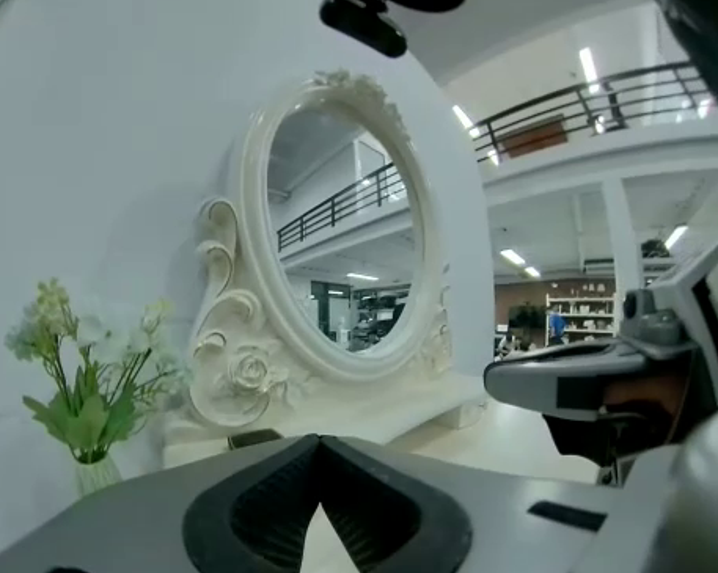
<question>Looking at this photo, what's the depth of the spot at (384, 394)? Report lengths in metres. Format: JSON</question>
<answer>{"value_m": 0.458}</answer>
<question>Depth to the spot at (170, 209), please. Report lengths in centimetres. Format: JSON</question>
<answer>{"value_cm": 26.9}</answer>
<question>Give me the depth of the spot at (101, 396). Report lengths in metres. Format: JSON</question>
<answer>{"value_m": 0.110}</answer>
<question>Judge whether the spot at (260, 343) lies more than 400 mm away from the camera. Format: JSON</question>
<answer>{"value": false}</answer>
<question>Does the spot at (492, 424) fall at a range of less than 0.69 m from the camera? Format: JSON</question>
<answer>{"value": true}</answer>
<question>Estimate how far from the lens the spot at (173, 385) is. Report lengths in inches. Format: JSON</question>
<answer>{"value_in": 7.5}</answer>
